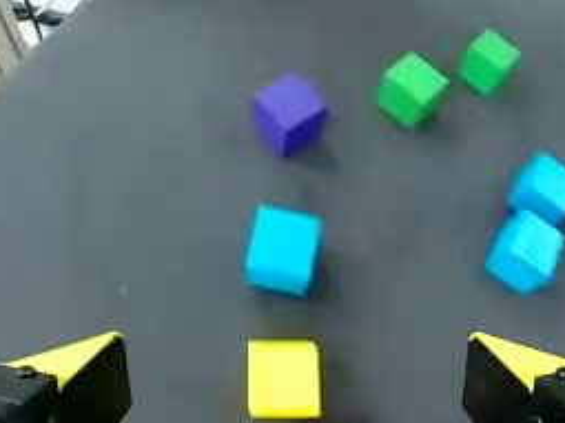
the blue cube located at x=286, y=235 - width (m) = 0.03
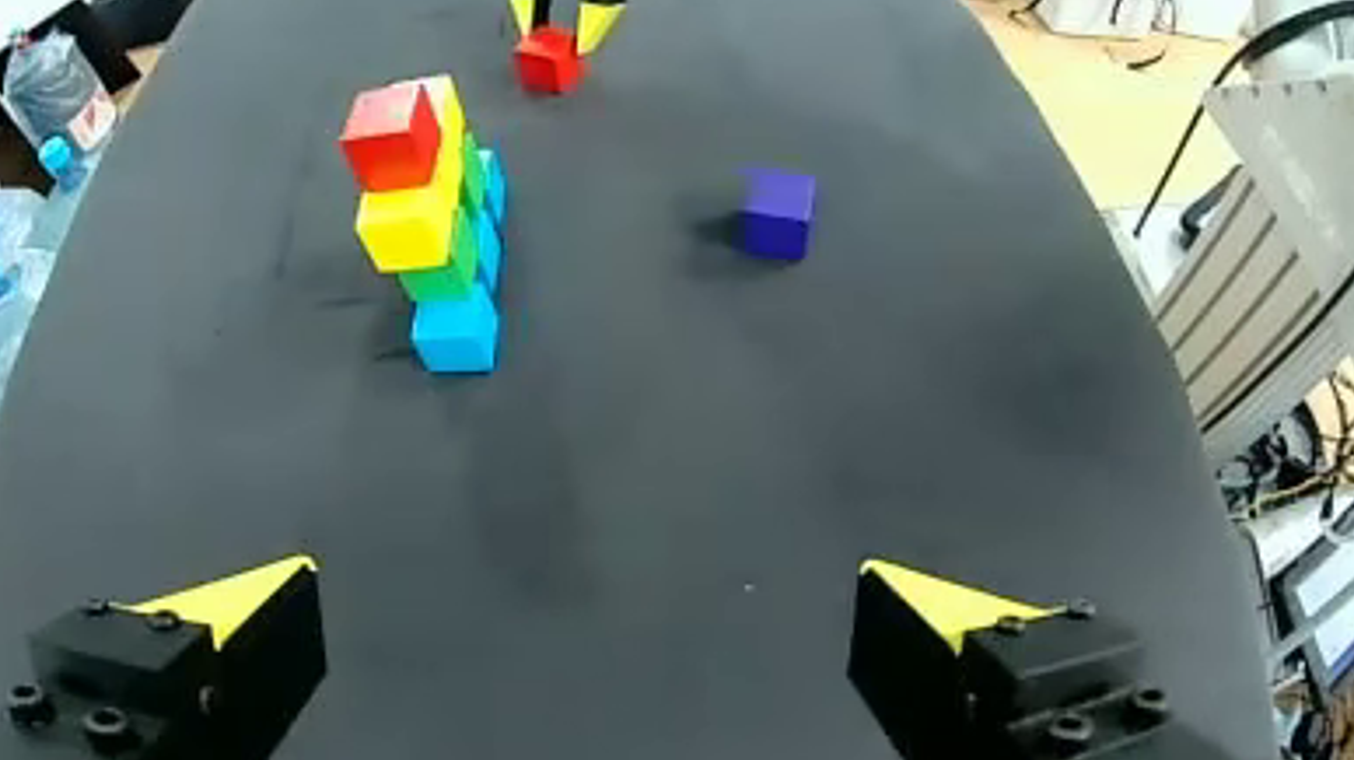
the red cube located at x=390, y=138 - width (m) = 0.04
